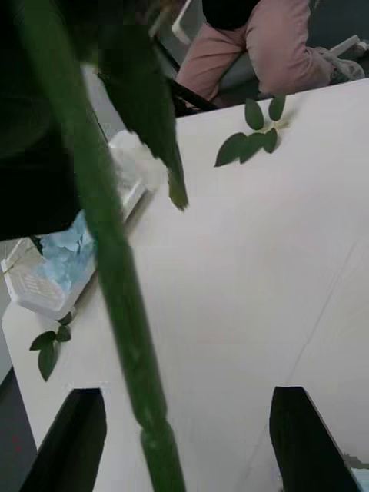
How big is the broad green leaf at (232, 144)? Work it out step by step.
Real size ~ 5.9 cm
Endpoints: (223, 164), (239, 132)
Size in pixels = sqrt((239 - 223)**2 + (164 - 132)**2) = 36 px
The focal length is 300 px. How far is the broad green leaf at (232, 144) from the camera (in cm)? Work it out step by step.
Distance = focal length * real size / size in pixels = 300 * 5.9 / 36 = 49.2 cm
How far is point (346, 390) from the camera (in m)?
0.256
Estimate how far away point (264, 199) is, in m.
0.424
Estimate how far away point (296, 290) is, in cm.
32.9
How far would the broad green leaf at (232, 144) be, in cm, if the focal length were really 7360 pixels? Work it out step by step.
Distance = focal length * real size / size in pixels = 7360 * 5.9 / 36 = 1206.2 cm
